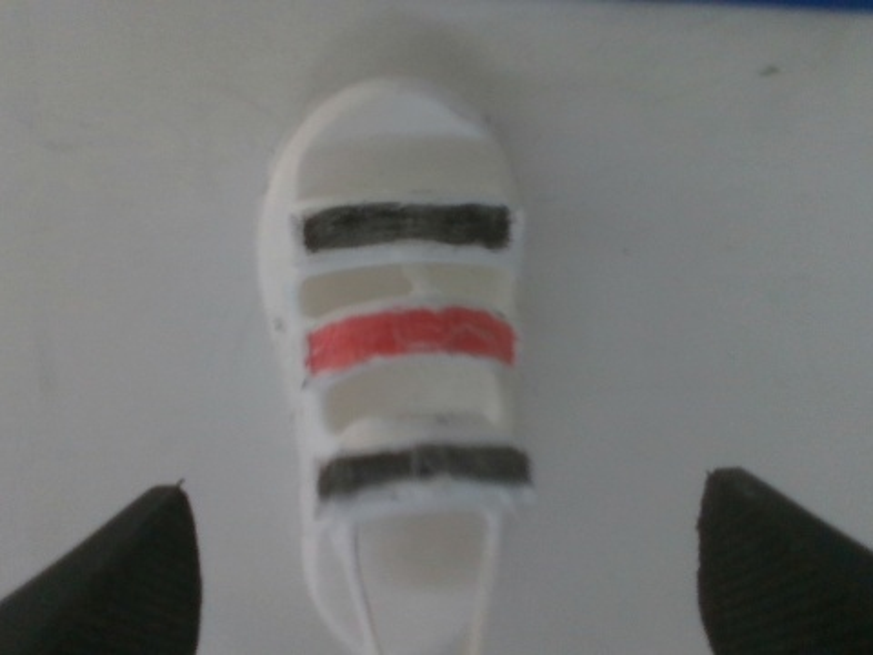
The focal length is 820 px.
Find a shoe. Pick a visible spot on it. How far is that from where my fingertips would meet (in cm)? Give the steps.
Where the fingertips would meet: pixel (456, 529), depth: about 11.9 cm
Shoe: pixel (406, 364), depth: about 14.8 cm
Forward = object depth - fingertip depth = 14.8 - 11.9 = 2.9 cm
Right of the fingertips: about -0.8 cm
Down from the fingertips: about -2.3 cm
Straight-line distance = sqrt(forward^2 + right^2 + down^2) = sqrt(2.9^2 + (-0.8)^2 + (-2.3)^2) = 3.8 cm
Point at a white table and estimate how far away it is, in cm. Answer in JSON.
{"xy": [786, 273], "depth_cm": 20.7}
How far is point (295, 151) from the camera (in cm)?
16.1
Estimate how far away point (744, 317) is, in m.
0.21
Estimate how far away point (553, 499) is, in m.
0.21
